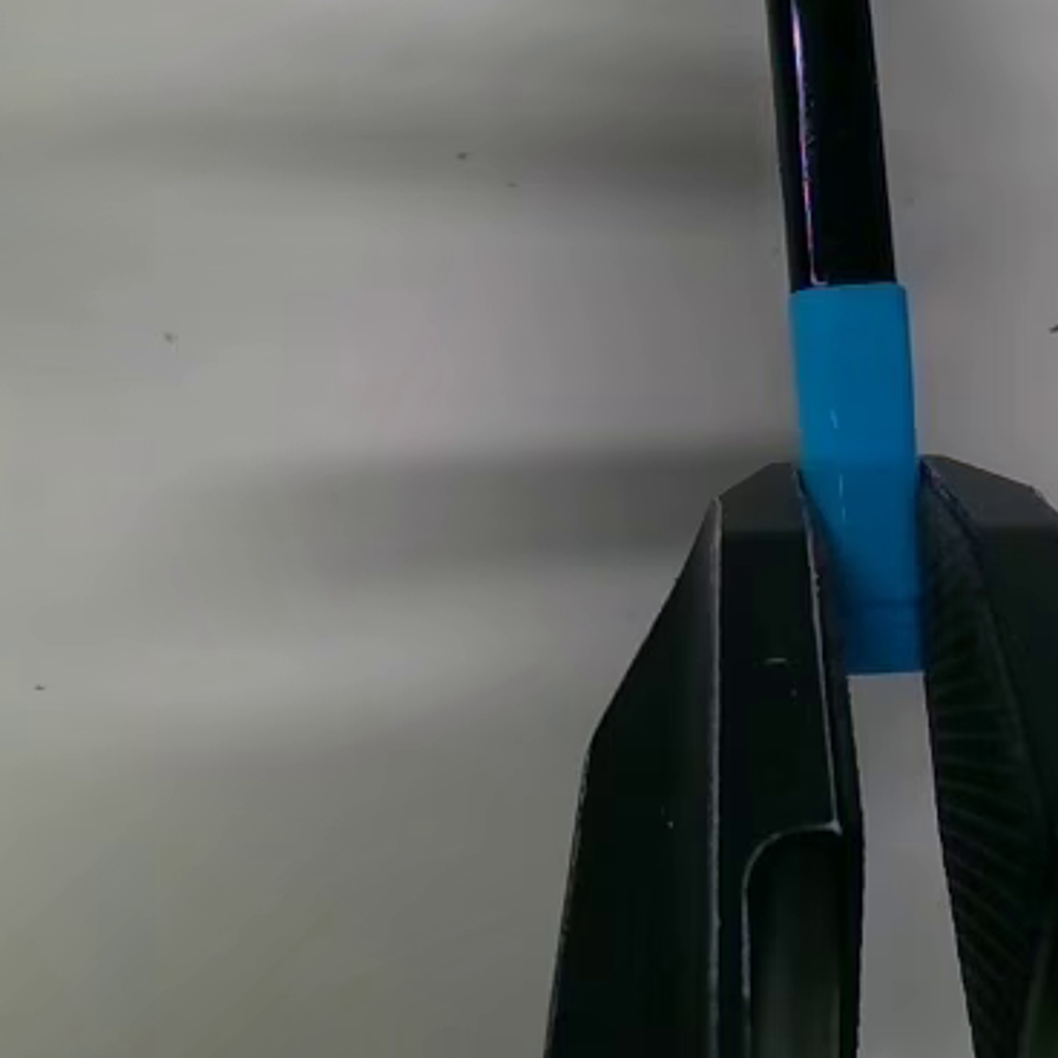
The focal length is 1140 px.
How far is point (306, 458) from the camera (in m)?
0.138
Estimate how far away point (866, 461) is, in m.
0.093
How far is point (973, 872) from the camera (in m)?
0.073
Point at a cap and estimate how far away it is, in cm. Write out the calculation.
Location: (849, 415)
Opposite edges: (848, 286), (874, 673)
Size in the image = sqrt((874 - 848)^2 + (673 - 286)^2) = 388 px
Actual size: about 3.2 cm
Distance = focal length * actual size / size in the image = 1140 * 3.2 / 388 = 9.4 cm
